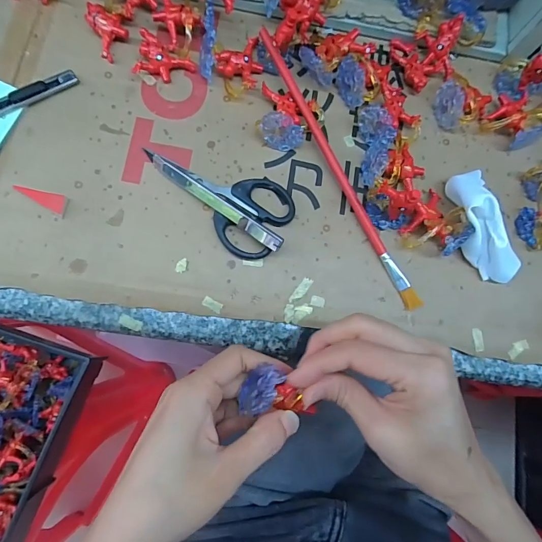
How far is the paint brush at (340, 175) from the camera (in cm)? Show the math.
Opposite edges: (263, 29), (415, 309)
Actual span parallel to the image plane ≈ 26.3 cm
Span in the image = √((415 − 263)² + (309 − 29)²) = 319 px
Focal length ≈ 370 px
Depth = focal length × actual span / span in the image = 370 × 26.3 / 319 = 30.5 cm
